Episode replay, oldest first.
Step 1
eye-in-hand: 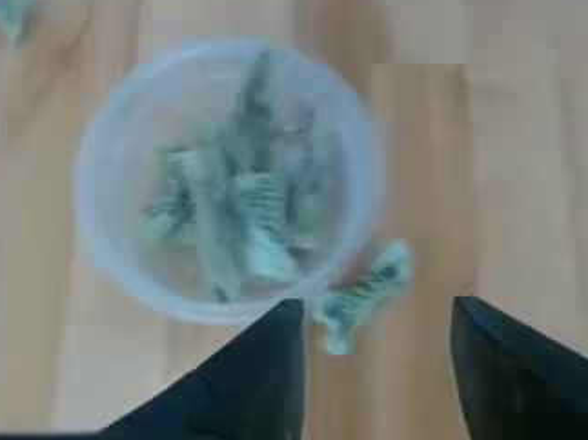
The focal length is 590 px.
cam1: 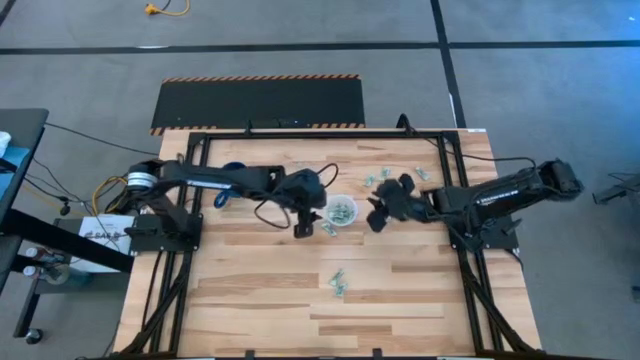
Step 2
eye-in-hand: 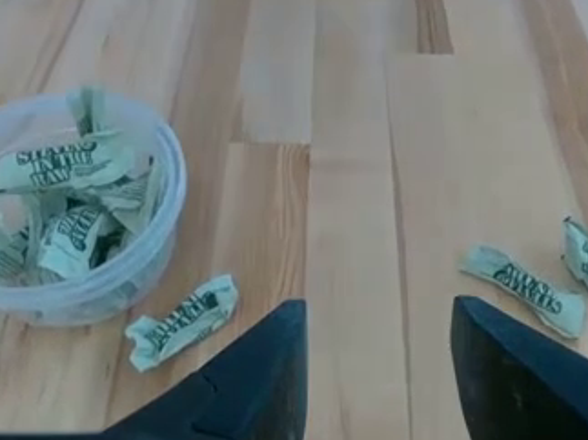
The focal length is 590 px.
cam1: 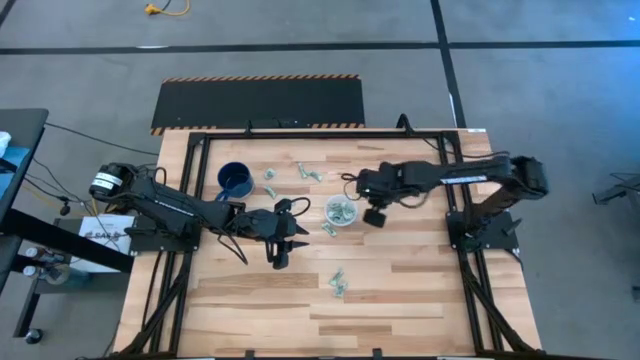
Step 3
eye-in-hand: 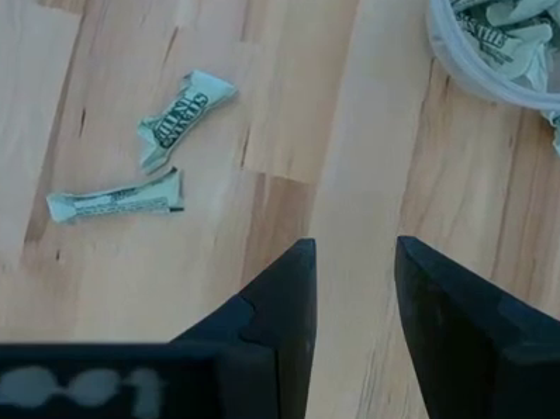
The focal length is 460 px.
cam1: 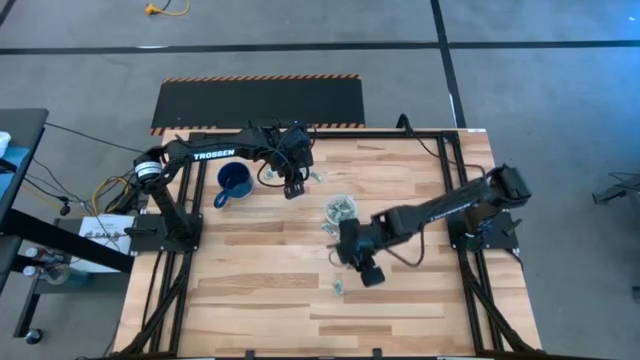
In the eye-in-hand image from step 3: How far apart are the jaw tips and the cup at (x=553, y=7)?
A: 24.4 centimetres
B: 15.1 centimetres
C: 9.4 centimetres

B

